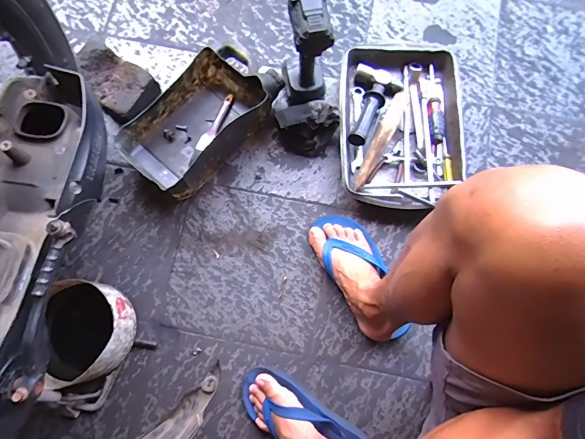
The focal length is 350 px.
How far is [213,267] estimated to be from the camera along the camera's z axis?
2.249 feet

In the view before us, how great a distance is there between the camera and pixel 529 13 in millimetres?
840

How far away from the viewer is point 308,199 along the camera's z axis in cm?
72.1

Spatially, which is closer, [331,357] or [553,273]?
[553,273]

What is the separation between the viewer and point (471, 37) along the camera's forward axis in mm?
829

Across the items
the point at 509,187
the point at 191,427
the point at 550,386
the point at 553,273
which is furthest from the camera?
the point at 191,427

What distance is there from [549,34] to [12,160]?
1069 mm

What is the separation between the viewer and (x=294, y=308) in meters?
0.67

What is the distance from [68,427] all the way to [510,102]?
110.2 centimetres

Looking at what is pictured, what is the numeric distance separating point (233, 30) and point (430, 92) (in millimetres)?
471

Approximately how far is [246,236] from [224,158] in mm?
161

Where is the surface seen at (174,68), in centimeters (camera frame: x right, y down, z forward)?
(-26.9, -34.2, 79.5)

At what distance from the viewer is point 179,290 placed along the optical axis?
0.67 meters

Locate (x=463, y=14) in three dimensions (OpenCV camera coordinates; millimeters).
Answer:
(402, -483, 839)

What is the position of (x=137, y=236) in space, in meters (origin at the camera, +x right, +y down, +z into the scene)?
(-0.314, 0.034, 0.695)

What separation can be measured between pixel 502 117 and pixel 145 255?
2.663 ft

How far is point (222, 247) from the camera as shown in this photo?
69.2 cm

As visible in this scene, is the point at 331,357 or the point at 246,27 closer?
the point at 331,357

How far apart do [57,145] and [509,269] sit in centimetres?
46.7

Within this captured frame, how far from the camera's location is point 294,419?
0.55 metres

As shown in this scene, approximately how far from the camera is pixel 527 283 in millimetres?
226

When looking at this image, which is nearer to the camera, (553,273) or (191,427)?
(553,273)

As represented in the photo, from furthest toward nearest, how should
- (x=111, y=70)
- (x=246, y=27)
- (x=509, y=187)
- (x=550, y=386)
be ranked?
(x=246, y=27), (x=111, y=70), (x=550, y=386), (x=509, y=187)
